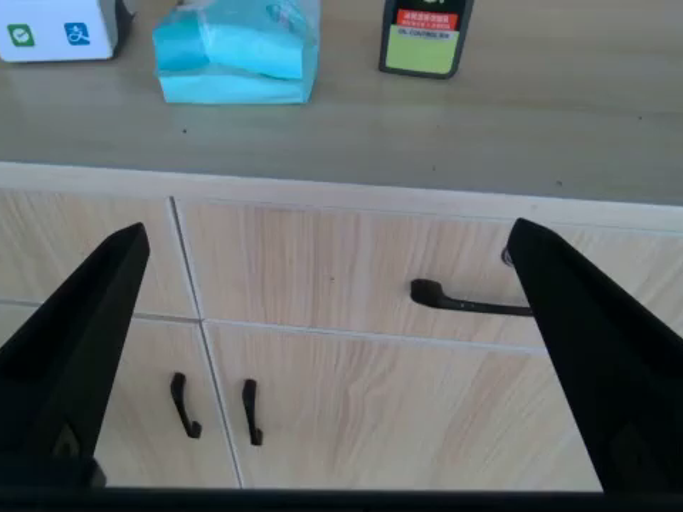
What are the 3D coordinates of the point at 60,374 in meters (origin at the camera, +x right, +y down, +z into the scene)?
(-0.046, 0.019, 0.071)

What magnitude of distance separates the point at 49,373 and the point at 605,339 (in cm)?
9.9

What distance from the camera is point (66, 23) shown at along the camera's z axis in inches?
12.09

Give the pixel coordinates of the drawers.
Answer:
(329, 256)

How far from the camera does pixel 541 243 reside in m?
0.116

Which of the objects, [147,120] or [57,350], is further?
[147,120]

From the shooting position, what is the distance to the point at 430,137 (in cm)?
28.0

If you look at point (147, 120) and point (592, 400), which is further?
point (147, 120)

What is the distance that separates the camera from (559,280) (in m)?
0.108

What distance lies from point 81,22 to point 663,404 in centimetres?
37.8

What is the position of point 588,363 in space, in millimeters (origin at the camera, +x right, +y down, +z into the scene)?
(48, 21, 96)

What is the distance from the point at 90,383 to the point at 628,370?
0.318 ft

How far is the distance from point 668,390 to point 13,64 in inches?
16.34

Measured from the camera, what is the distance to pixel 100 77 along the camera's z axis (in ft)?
1.022

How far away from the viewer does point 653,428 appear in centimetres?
8.0

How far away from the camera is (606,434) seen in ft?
0.295

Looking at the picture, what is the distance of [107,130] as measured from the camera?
10.78 inches
